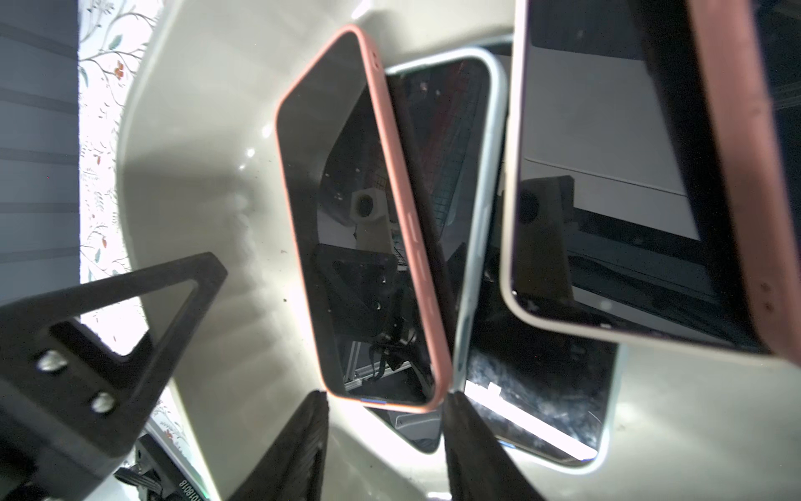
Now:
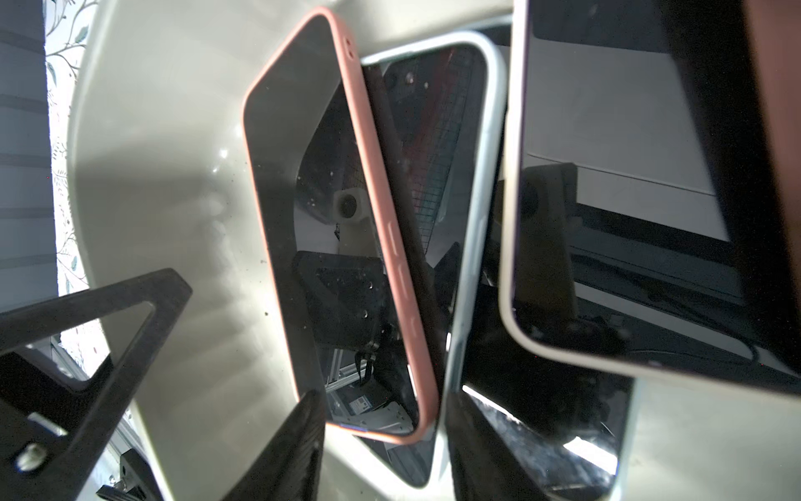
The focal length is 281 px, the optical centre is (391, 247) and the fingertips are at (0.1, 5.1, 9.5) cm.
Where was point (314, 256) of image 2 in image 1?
[333, 249]
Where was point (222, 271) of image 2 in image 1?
[245, 260]
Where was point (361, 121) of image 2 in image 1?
[384, 123]
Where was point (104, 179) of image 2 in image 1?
[150, 173]
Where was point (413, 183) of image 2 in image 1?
[427, 181]
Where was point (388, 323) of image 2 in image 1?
[400, 317]
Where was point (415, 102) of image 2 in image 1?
[428, 108]
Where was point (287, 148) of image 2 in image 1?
[313, 149]
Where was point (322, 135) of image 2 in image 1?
[346, 139]
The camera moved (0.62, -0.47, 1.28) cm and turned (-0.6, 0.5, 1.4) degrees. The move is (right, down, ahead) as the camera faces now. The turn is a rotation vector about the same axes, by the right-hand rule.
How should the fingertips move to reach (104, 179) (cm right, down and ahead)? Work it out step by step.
Same point in image 1: (150, 173)
Lens distortion: small
Without the rotation = (150, 173) rotated by (0.6, -0.5, -1.4) degrees = (143, 175)
Parallax in x = 143 − 104 = 39 px
Pixels from centre = 143 − 391 = -248 px
Depth = (focal length × move right − pixels from centre × move ahead) / parallax = (281 × 0.62 − (-248) × 1.28) / 39 = (174.22 − (-317.44)) / 39 = 491.66 / 39 = 12.6 cm
Right of the camera ≈ -12.9 cm
Down from the camera ≈ -2.9 cm
From the fingertips = (right, down, depth) − fingertips = (-12.9, -2.9, 12.6) − (0.1, 5.1, 9.5) = (-13.0, -8.0, 3.1) cm
Between the fingers? no
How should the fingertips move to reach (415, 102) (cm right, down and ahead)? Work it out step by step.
Same point in image 1: (428, 108)
Lens distortion: small, but non-square pixels can throw off triangulation
Depth by eye ≈ 9.7 cm
Right of the camera ≈ 0.8 cm
Down from the camera ≈ -4.7 cm
From the fingertips = (right, down, depth) − fingertips = (0.8, -4.7, 9.7) − (0.1, 5.1, 9.5) = (0.7, -9.8, 0.2) cm
Between the fingers? no
